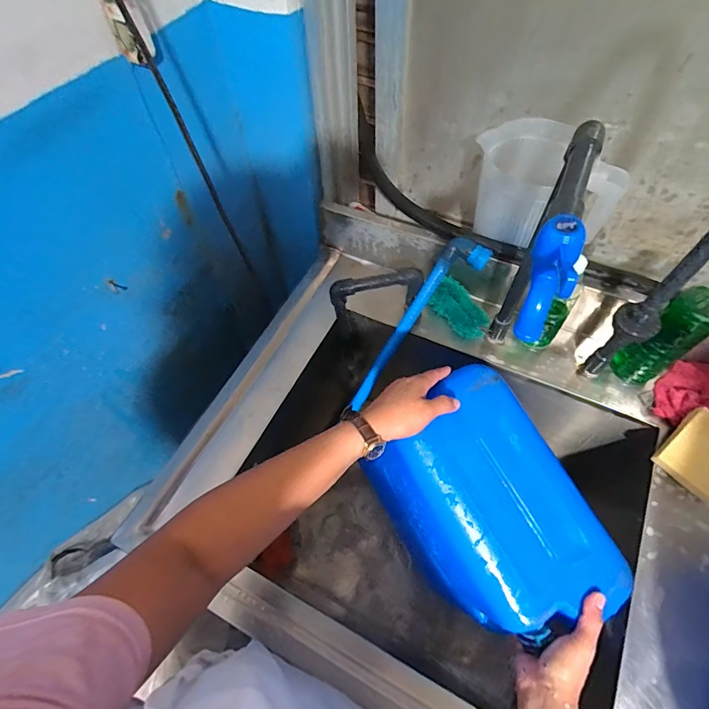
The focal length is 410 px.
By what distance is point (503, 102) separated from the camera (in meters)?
0.606

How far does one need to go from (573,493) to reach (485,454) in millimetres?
119

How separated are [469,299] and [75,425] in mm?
681

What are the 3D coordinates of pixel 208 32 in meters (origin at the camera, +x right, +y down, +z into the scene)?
(-0.209, -0.460, 0.590)

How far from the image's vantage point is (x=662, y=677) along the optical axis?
1.503 ft

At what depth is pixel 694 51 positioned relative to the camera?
1.548 feet

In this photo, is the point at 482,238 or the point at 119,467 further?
the point at 119,467

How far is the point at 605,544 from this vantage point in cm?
48.2

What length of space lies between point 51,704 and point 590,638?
0.849m

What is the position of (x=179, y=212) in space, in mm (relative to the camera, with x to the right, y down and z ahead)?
(-288, -234, 681)

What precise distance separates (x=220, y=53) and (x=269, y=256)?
382mm

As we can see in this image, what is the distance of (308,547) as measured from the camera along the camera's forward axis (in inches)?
34.03

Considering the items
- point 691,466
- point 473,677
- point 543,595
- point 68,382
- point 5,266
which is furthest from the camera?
point 473,677

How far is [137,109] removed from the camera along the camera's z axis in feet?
1.793

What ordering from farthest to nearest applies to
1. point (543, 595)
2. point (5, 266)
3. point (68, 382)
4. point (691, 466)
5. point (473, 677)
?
point (473, 677) → point (68, 382) → point (691, 466) → point (5, 266) → point (543, 595)

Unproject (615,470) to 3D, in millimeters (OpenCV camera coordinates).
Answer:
(412, 184, 652)

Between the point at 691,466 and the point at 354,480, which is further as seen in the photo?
the point at 354,480

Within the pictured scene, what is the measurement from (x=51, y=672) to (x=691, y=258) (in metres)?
1.107

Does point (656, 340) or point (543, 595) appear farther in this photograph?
point (656, 340)

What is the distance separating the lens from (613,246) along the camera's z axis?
2.240ft

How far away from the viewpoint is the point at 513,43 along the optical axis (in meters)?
0.551

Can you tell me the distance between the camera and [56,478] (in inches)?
27.46

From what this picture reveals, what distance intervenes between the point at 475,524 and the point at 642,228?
0.534 meters
